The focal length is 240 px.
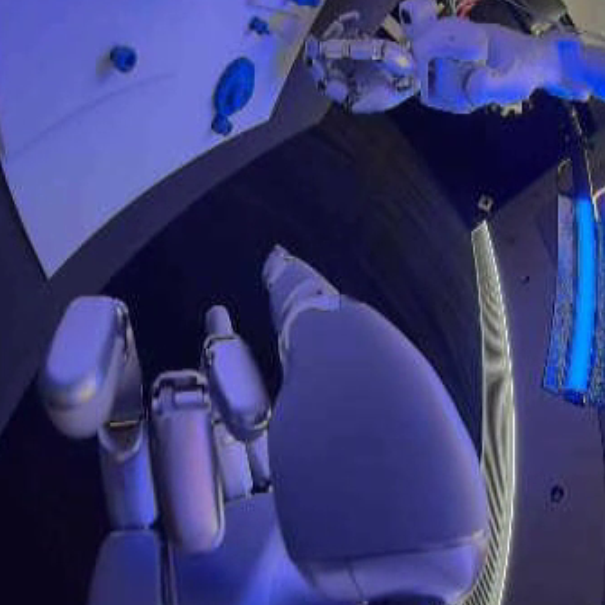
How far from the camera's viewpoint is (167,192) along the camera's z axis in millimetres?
281

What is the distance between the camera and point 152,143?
0.194 meters

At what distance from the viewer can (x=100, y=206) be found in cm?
17.2

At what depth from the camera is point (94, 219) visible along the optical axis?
0.564 feet

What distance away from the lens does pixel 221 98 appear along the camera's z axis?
231 mm

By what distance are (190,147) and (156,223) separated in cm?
10.0

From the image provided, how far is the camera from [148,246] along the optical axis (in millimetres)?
318

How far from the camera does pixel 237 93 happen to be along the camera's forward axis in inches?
9.53

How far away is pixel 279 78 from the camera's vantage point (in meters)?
0.330

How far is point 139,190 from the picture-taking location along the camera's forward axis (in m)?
0.217

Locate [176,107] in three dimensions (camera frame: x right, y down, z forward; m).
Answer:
(-0.118, -0.157, 0.193)

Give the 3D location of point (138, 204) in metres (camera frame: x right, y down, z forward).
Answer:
(-0.189, -0.098, 0.240)

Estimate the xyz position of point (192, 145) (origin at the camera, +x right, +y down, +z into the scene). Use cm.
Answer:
(-12.9, -15.7, 25.8)
